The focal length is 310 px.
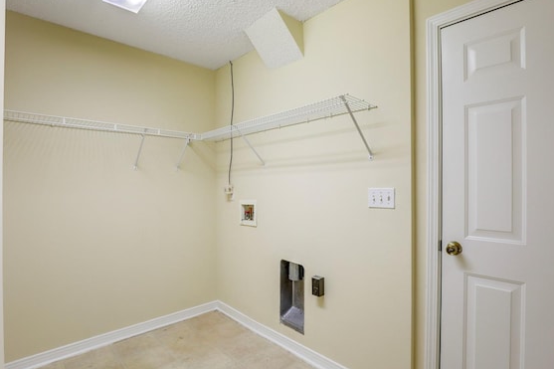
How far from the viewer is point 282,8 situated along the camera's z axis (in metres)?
2.02

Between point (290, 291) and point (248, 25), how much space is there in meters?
2.03

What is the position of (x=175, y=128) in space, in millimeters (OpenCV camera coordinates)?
(-914, -503, 2831)

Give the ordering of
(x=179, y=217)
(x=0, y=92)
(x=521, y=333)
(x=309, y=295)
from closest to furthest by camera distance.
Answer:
(x=0, y=92), (x=521, y=333), (x=309, y=295), (x=179, y=217)

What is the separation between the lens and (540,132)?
1240mm

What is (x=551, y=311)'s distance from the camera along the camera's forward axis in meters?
1.22

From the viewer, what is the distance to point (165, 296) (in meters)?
2.75

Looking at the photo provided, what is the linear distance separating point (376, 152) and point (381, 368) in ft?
4.03

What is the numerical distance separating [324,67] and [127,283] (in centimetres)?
226

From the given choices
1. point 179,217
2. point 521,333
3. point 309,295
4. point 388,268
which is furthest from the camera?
point 179,217

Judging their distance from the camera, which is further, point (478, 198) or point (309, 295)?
point (309, 295)

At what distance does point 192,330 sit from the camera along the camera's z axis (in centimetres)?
262

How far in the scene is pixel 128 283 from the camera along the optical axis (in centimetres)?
256

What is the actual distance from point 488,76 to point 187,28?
77.3 inches

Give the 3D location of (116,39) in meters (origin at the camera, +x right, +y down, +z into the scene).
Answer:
(-1.25, -1.14, 2.47)

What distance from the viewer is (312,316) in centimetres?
213

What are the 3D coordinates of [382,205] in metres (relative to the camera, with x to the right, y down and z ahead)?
(0.60, 0.12, 1.72)

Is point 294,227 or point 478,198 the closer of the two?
point 478,198

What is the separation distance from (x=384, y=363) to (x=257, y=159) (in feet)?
5.56

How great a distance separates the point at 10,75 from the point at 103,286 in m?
1.60

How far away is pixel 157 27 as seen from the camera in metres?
2.26

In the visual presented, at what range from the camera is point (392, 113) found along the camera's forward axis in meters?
1.67
